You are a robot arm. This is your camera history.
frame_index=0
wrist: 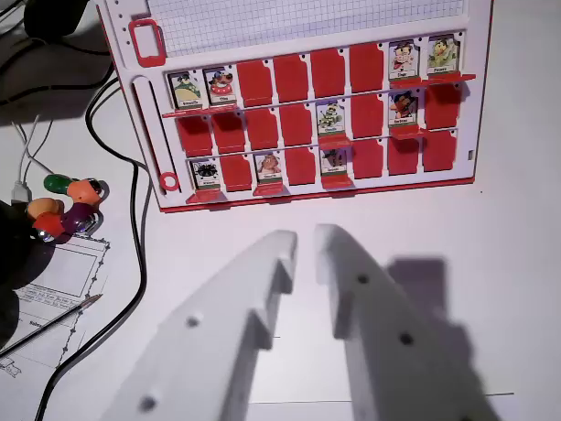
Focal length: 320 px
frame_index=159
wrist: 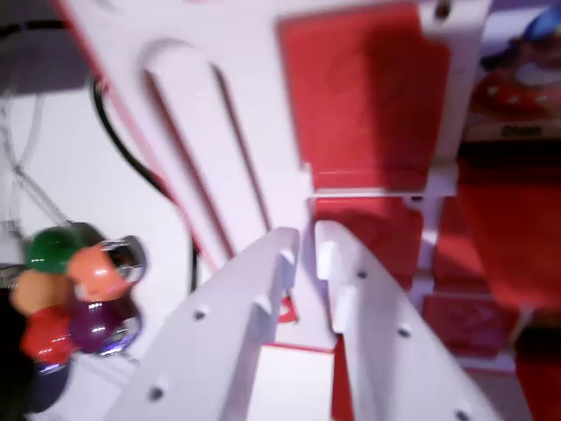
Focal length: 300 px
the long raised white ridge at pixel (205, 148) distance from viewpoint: 7 cm.
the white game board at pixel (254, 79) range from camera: 6 cm.
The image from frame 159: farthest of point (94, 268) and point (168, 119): Point (94, 268).
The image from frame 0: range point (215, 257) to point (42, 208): 19 cm.
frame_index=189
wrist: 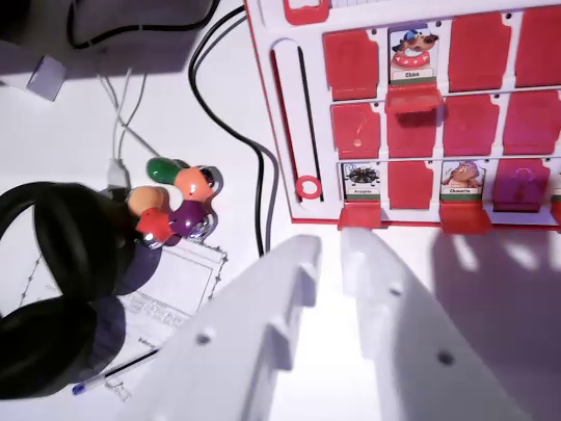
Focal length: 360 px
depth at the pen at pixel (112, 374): 31 cm.
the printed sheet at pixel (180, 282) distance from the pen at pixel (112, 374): 9 cm.
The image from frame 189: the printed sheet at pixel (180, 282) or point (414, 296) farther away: The printed sheet at pixel (180, 282).
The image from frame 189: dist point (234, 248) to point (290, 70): 15 cm.
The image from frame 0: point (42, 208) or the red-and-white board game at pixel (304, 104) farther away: Point (42, 208).
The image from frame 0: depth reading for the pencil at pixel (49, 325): 30 cm.
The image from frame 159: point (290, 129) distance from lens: 7 cm.
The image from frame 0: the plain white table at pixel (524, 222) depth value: 29 cm.
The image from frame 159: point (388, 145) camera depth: 6 cm.
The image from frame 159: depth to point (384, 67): 5 cm.
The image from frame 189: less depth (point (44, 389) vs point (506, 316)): Point (506, 316).
